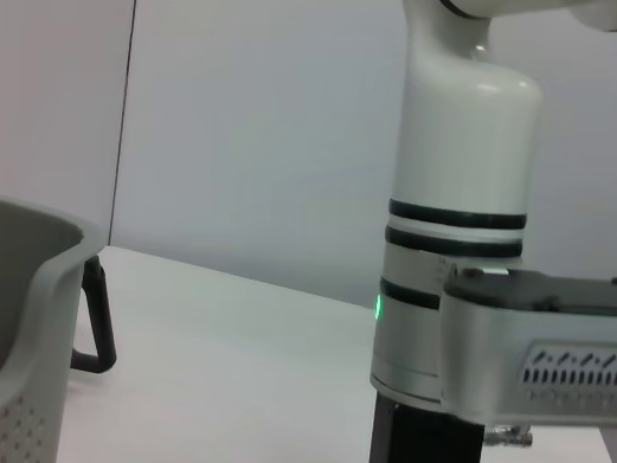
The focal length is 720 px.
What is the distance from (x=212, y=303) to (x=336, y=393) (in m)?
0.202

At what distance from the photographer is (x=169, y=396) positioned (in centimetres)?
56.4

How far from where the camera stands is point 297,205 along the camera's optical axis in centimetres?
88.4

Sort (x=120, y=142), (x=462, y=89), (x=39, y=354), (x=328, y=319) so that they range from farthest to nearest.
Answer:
(x=120, y=142)
(x=328, y=319)
(x=462, y=89)
(x=39, y=354)

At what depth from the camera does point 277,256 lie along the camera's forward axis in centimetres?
90.2

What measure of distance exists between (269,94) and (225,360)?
1.159ft

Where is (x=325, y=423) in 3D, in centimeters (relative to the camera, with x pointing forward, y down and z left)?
(56.8, 15.2, -1.3)

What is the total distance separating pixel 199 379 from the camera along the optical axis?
598 millimetres

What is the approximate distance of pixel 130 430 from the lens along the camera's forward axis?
1.668ft

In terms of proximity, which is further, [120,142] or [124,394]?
[120,142]

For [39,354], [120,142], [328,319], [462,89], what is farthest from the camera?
[120,142]

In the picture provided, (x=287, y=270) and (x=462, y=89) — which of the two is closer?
(x=462, y=89)

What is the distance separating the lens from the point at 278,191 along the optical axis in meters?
0.883

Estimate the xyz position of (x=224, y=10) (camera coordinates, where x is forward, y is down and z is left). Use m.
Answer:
(0.840, -0.255, 0.097)

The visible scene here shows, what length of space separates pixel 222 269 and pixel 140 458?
44.6cm

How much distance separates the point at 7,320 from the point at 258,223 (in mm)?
554

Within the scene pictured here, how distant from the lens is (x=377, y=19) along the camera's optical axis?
0.829 meters

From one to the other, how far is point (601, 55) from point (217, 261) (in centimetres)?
50.2

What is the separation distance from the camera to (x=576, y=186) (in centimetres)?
83.4

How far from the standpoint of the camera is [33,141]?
72.2 cm

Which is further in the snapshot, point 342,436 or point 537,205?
point 537,205

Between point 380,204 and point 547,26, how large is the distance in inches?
10.52

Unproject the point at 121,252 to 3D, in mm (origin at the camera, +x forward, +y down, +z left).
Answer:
(870, 26, 226)
